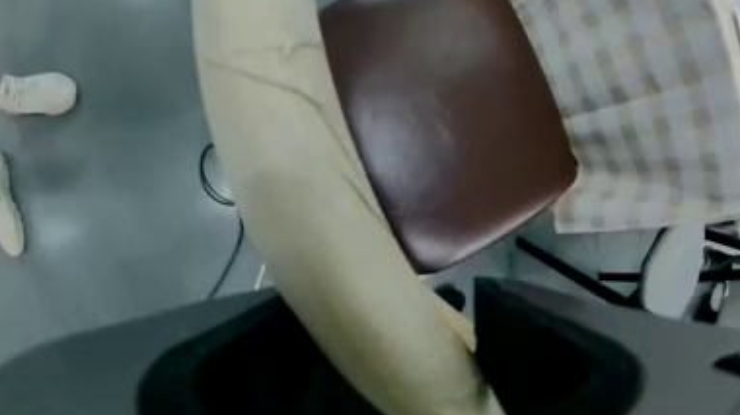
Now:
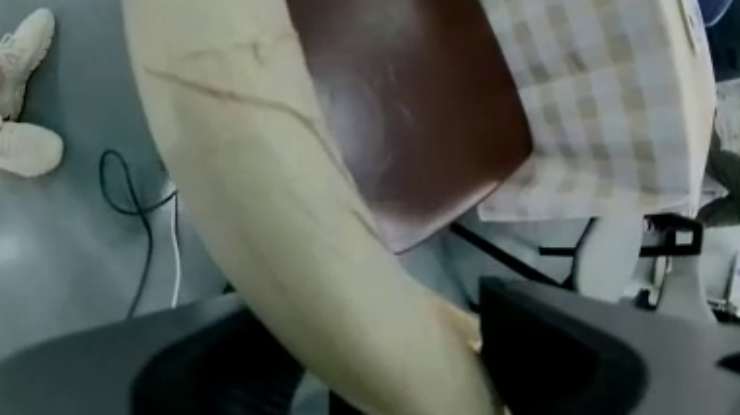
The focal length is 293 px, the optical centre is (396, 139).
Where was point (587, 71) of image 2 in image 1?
[660, 92]
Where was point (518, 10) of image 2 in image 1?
[600, 38]
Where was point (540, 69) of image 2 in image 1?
[620, 91]
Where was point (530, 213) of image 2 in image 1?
[606, 223]
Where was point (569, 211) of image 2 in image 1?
[642, 220]
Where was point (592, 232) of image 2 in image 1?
[656, 253]
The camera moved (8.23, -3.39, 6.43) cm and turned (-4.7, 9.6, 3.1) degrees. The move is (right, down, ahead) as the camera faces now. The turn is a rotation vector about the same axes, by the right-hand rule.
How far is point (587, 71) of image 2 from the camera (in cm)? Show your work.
Match in image 1: (660, 92)
Lens distortion: too large to triangulate
Depth ≈ 36.9 cm
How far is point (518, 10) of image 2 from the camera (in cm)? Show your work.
Match in image 1: (600, 38)
Lens distortion: too large to triangulate
Depth ≈ 42.1 cm
